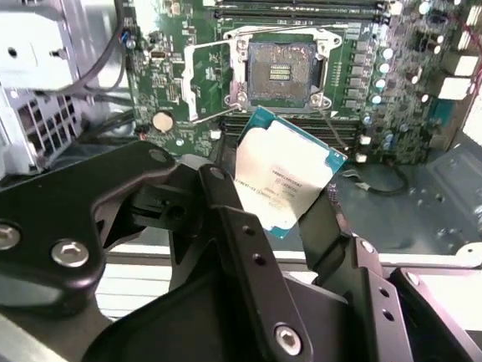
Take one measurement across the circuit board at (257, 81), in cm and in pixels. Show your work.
Actual span: about 28.2 cm
Opposite edges: (129, 81), (432, 81)
Span in pixels = 432 - 129 = 303 px
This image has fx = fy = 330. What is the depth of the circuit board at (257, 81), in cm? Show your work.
Distance from the camera = focal length * actual span / span in pixels = 330 * 28.2 / 303 = 30.7 cm
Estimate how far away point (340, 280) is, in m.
0.110
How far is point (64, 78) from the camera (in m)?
0.231
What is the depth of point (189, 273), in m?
0.095
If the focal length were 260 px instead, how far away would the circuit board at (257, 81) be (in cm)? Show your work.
Distance from the camera = focal length * actual span / span in pixels = 260 * 28.2 / 303 = 24.2 cm
